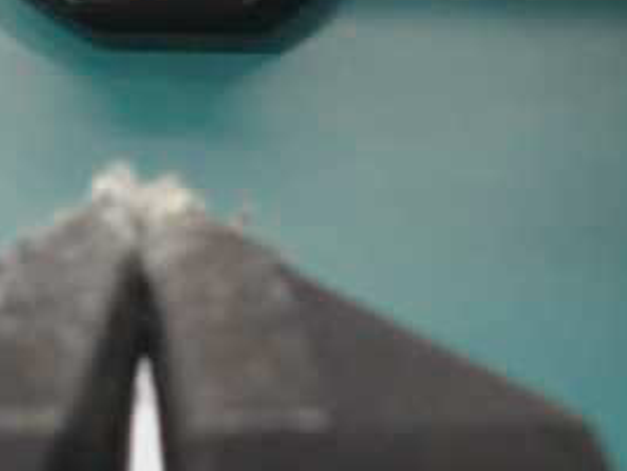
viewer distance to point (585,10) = 32.4 inches.
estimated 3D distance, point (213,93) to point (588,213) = 7.2 inches.
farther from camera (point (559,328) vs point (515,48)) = Point (515,48).
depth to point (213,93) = 28.5 inches.
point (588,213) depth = 26.3 inches.
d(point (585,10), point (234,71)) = 8.0 inches.
